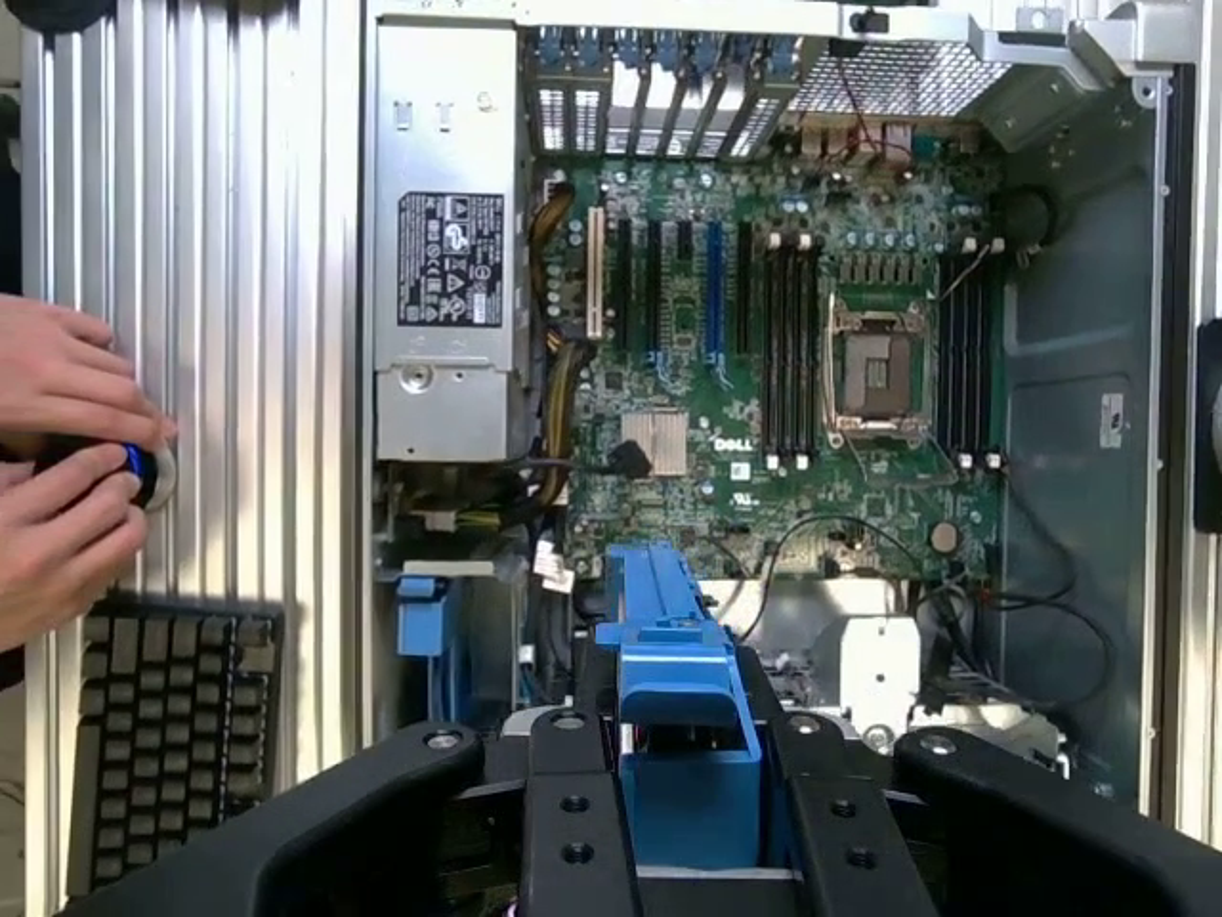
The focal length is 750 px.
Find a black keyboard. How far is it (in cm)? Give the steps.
Position in the image: (176, 746)
Edge pixels: (77, 746), (270, 758)
Size in the image = sqrt((270 - 77)^2 + (758 - 746)^2) = 193 px
Actual size ≈ 12.3 cm
Distance = focal length * actual size / size in the image = 750 * 12.3 / 193 = 47.8 cm
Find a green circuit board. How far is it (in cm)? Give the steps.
Position in the image: (680, 383)
Edge pixels: (773, 161), (773, 549)
Size in the image = 549 - 161 = 388 px
Actual size ≈ 26.9 cm
Distance = focal length * actual size / size in the image = 750 * 26.9 / 388 = 52.0 cm
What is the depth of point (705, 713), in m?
0.110
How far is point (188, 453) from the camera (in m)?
0.520
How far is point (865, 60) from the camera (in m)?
0.396
